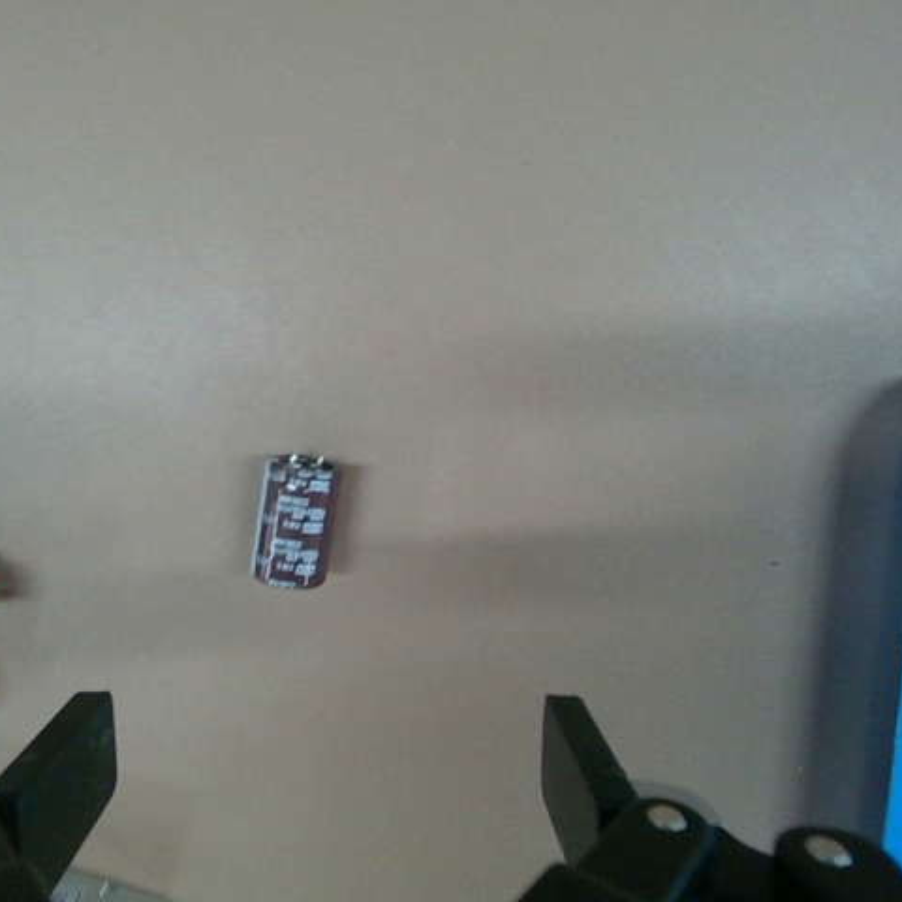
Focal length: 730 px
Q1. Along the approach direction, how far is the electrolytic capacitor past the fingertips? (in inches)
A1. 4.2 inches

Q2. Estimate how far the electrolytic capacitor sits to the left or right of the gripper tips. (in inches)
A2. 0.7 inches to the left

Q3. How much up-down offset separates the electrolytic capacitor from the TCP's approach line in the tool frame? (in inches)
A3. 1.5 inches up

